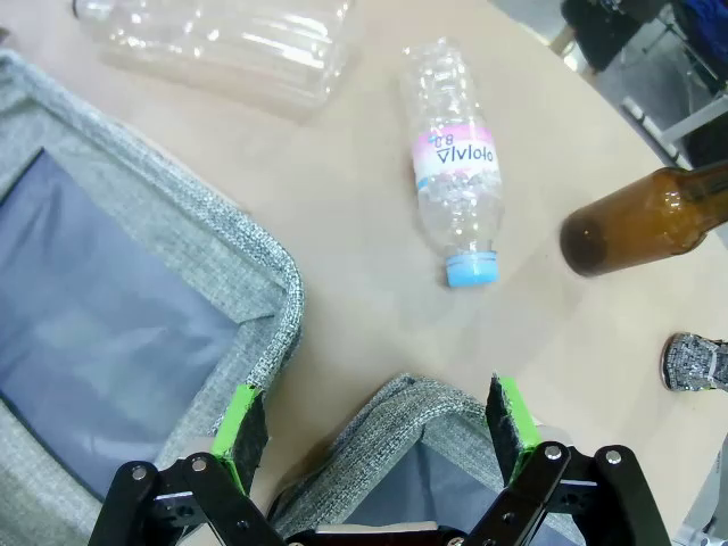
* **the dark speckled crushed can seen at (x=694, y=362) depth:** 26cm
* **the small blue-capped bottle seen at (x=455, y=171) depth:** 23cm
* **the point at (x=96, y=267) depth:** 24cm
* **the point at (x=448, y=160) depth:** 23cm
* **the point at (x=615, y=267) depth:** 26cm
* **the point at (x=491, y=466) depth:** 25cm
